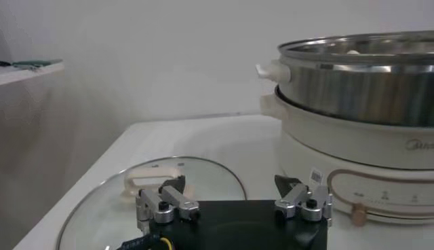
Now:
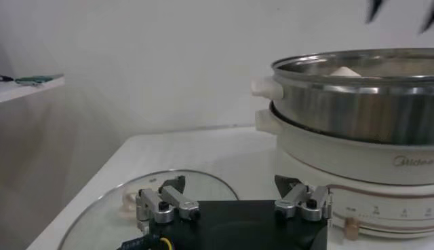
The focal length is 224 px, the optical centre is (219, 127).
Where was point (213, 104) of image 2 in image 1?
[215, 91]
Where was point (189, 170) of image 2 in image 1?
[193, 157]
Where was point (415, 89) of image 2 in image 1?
[431, 67]
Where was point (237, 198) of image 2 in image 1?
[241, 188]
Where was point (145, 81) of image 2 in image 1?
[146, 67]
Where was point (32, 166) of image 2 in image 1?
[34, 153]
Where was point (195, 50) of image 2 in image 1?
[198, 35]
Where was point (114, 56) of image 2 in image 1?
[114, 41]
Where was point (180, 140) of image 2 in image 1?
[182, 128]
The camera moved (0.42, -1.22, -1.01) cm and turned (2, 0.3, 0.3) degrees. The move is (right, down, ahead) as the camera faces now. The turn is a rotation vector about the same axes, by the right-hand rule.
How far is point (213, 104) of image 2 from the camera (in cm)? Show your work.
In image 1: (215, 91)
Lens distortion: small
Without the rotation = (215, 91) rotated by (-2, -0.3, -0.3) degrees = (214, 99)
Parallax in y = 99 - 104 = -5 px, too small to triangulate
Depth ≈ 68.0 cm
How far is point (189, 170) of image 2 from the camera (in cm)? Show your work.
In image 1: (193, 157)
Lens distortion: small
Without the rotation = (193, 157) rotated by (-2, -0.3, -0.3) degrees = (192, 165)
Parallax in y = 165 - 170 = -5 px, too small to triangulate
Depth ≈ 48.8 cm
